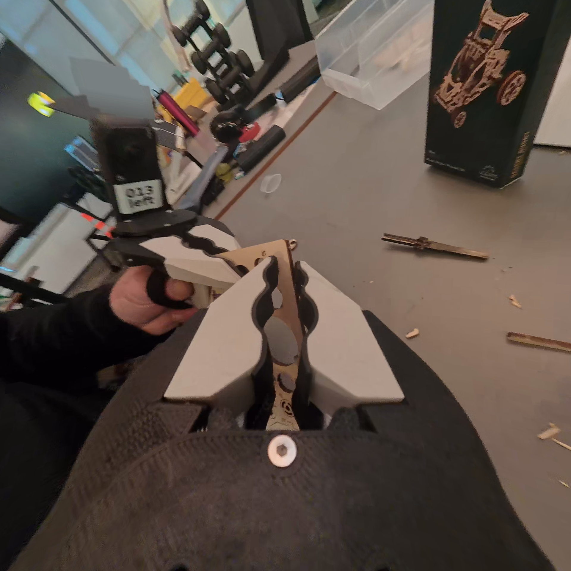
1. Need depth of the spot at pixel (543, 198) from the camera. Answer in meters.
It's about 0.200 m away.
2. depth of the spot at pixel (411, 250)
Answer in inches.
The spot at pixel (411, 250) sits about 9.7 in away.
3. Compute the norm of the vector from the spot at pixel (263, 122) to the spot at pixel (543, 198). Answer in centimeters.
Looks like 71.5 cm.
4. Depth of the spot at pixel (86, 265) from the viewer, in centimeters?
Its depth is about 395.1 cm.
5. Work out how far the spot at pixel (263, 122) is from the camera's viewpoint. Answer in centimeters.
That's 71.2 cm.
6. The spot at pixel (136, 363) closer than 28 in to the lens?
no
